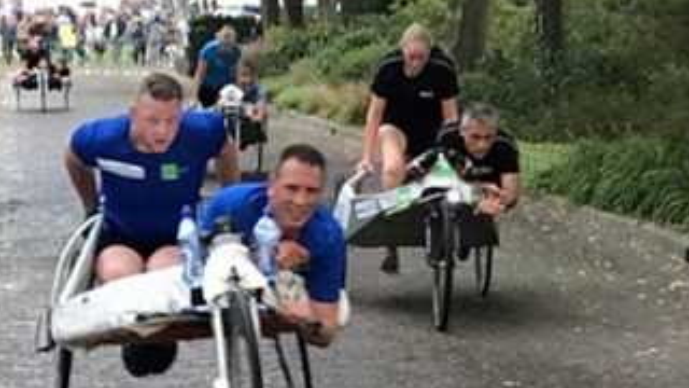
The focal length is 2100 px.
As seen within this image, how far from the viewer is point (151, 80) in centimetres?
864

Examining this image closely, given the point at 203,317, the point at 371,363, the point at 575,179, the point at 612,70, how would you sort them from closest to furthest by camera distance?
the point at 203,317, the point at 371,363, the point at 575,179, the point at 612,70

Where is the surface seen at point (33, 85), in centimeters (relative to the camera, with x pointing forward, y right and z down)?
(3953, -580, -203)

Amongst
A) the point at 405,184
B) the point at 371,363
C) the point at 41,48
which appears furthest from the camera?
the point at 41,48

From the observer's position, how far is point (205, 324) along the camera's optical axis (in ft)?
26.4

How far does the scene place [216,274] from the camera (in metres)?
7.66

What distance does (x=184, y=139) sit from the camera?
8.55m

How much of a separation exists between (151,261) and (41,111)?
31.1 metres

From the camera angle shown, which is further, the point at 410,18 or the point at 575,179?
the point at 410,18

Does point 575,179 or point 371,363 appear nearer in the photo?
point 371,363

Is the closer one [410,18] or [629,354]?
[629,354]

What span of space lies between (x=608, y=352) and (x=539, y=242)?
5.91 meters

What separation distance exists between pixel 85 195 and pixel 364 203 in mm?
4108

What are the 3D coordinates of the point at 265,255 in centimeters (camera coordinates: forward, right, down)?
(787, -29, 23)

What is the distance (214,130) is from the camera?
8616 millimetres

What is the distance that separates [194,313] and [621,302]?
6.25m

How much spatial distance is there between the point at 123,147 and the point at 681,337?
471cm

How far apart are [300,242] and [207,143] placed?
2.48 feet

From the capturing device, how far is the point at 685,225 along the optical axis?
17.3 m

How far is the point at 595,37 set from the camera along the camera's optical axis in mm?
32817

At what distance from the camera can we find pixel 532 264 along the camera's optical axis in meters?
15.8

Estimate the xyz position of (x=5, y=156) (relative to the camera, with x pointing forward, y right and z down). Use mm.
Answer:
(27424, -4385, -487)

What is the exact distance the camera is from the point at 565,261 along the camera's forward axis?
52.3ft
